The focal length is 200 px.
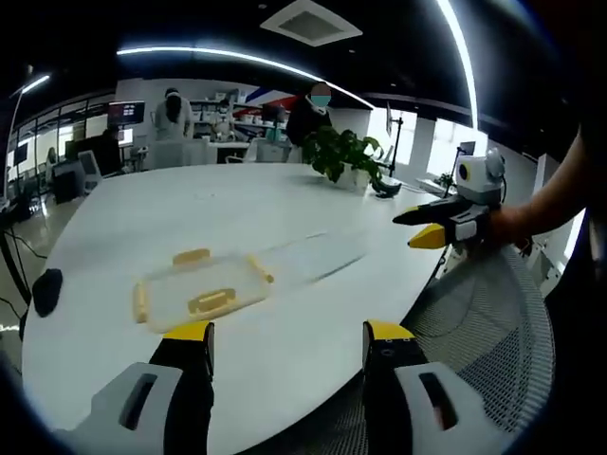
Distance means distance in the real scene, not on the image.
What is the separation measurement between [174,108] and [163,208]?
7.668 feet

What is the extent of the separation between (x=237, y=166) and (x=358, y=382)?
1181mm

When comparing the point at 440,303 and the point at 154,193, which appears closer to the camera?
the point at 440,303

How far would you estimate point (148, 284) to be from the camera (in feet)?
0.744

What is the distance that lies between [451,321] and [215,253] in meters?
0.414

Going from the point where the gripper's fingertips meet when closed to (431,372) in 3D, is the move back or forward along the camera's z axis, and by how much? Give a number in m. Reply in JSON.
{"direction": "back", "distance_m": 0.075}

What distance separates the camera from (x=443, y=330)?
0.699 ft

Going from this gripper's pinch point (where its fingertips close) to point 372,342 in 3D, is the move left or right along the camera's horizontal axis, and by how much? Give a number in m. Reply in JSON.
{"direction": "right", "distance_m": 0.040}

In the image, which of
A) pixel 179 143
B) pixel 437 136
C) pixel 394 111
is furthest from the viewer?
pixel 394 111

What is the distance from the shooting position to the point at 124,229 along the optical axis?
335 millimetres

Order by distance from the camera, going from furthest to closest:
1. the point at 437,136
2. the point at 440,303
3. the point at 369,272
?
the point at 437,136
the point at 369,272
the point at 440,303

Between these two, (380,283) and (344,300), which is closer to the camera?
(344,300)

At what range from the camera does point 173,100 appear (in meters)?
1.799

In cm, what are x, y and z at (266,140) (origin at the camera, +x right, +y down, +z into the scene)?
(-46.7, -131.7, 276.2)

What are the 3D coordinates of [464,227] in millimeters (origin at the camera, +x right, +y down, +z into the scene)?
(212, -2, 190)

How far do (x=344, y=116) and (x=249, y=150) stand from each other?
4845 mm

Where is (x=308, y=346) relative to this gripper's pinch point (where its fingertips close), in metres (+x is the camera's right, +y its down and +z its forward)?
(0.015, 0.082, 0.076)

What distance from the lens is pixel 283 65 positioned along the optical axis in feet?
13.111

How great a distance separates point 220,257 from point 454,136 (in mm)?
6750

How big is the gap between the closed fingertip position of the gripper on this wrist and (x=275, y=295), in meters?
0.153

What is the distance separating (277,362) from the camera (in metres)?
0.176

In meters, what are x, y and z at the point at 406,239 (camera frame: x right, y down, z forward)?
(0.314, 0.029, 0.519)

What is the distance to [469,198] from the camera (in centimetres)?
22.2

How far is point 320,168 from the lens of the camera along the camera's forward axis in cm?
93.1

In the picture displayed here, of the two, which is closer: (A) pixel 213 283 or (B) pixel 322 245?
(A) pixel 213 283

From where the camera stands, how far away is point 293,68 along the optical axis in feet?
13.694

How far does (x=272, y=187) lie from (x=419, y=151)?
19.709ft
